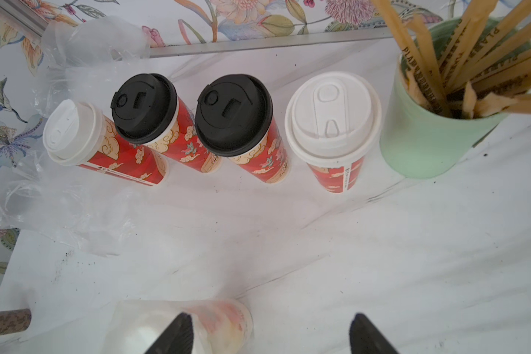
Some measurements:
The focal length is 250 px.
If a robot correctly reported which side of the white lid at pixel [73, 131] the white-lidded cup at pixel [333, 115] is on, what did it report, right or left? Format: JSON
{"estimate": "right"}
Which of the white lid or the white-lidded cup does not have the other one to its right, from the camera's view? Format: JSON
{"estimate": "the white-lidded cup"}
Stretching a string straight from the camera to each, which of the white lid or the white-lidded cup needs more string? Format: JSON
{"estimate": "the white lid"}
